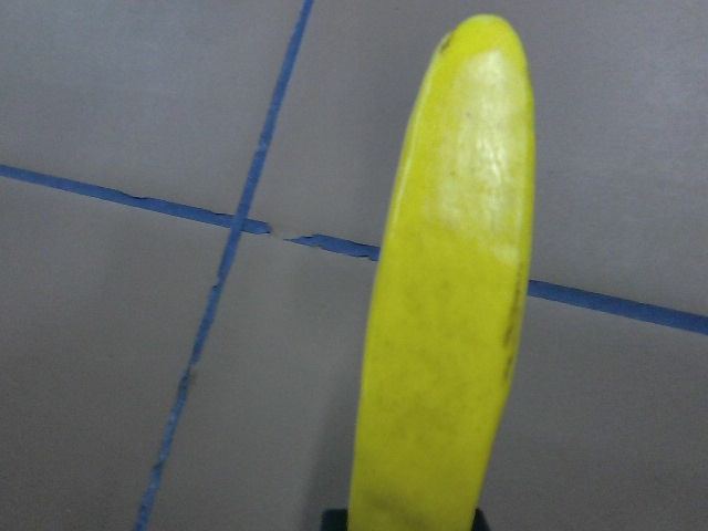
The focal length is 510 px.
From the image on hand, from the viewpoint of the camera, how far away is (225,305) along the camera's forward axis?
14.68 inches

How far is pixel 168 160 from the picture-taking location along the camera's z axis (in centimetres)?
42.4

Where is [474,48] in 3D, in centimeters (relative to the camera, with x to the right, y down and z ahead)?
(3.1, -5.7, 13.5)

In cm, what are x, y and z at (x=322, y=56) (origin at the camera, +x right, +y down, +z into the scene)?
(-2.6, -16.3, 40.3)

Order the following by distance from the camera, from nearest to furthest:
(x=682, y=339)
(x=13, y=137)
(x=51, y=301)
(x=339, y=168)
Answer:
(x=682, y=339), (x=339, y=168), (x=51, y=301), (x=13, y=137)

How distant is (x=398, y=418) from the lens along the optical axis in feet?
0.407

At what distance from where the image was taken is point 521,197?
124mm

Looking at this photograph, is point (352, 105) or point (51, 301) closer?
point (352, 105)

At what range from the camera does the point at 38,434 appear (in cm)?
39.5

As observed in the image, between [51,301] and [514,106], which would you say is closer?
[514,106]

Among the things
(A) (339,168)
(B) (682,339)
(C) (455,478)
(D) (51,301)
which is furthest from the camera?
(D) (51,301)

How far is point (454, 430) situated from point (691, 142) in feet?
0.915

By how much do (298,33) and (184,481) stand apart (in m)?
0.350

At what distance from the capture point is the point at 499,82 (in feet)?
0.425

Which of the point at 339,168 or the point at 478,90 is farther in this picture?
the point at 339,168

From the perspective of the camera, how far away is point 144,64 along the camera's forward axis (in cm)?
46.3

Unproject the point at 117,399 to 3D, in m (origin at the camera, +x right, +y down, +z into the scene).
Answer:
(-0.177, 0.101, 0.380)

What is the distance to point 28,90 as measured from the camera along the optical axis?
1.654 feet

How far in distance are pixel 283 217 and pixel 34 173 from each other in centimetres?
26.5

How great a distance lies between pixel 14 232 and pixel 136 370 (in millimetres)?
194

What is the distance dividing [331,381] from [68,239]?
0.270 m

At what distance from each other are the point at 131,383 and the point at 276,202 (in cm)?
17.2

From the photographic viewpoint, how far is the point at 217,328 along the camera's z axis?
1.215 feet
